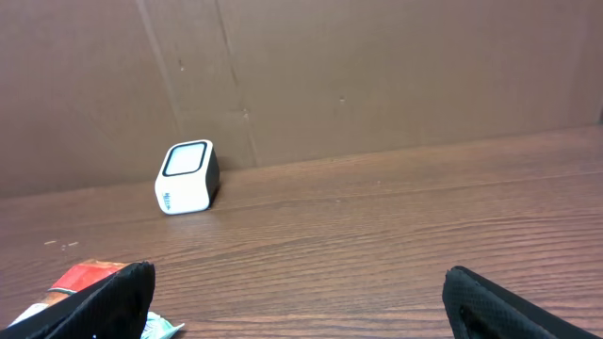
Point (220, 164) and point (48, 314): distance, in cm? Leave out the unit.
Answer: 62.0
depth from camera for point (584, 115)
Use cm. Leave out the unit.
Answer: 57.0
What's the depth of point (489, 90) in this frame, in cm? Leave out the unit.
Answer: 56.3
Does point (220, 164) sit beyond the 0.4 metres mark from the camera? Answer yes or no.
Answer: yes
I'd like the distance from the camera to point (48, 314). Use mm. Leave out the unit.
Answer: 62
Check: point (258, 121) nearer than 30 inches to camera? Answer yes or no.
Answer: yes
